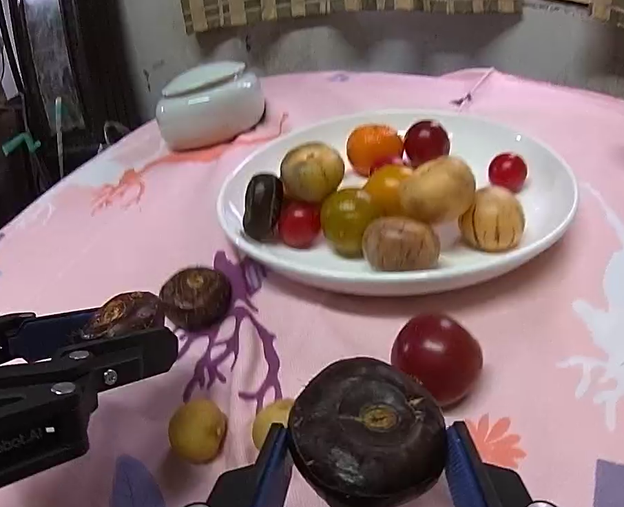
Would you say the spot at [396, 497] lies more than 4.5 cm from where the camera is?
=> Yes.
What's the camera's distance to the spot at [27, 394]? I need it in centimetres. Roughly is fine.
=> It's roughly 9 cm from the lens.
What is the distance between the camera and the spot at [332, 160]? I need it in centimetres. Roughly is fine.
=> Its depth is about 25 cm.
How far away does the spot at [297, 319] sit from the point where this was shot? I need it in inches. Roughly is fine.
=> 9 in.
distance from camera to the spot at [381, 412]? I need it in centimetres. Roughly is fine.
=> Around 11 cm.
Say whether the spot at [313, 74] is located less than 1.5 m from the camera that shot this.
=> Yes.
